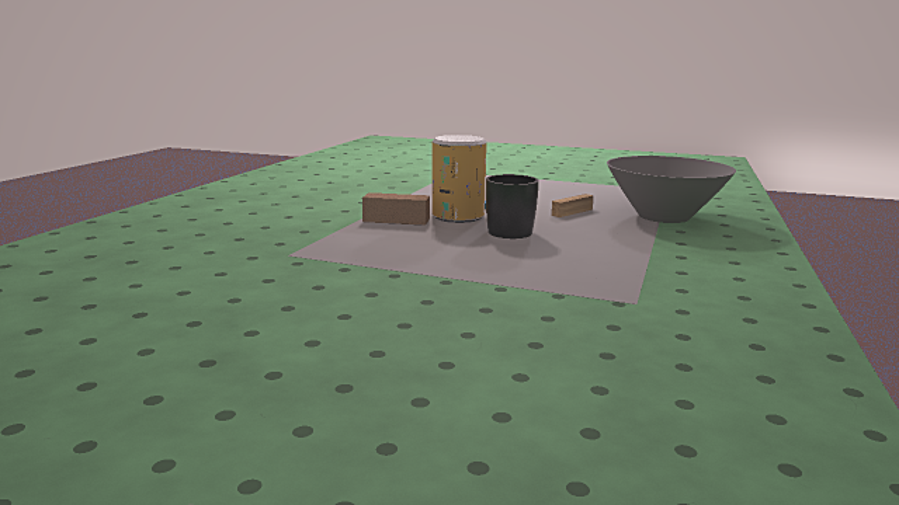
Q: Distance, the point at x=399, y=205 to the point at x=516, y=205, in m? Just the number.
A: 0.164
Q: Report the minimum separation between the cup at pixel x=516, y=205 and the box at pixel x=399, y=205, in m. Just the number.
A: 0.082
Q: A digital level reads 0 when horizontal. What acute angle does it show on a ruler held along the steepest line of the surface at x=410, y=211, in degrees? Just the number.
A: 90
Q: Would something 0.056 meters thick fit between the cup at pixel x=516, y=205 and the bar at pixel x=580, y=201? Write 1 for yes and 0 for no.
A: 1
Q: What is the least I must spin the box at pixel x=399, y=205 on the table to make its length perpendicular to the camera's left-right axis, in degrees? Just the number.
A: 81
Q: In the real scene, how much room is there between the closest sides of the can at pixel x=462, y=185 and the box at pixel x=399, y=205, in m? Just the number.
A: 0.007
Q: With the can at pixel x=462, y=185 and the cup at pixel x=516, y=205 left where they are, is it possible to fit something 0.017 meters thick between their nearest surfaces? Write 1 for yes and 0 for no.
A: 1
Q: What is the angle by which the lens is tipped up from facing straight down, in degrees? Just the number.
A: 72
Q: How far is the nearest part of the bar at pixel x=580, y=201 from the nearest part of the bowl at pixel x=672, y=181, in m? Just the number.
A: 0.041
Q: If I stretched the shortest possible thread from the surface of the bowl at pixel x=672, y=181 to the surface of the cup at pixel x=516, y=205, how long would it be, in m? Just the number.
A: 0.126
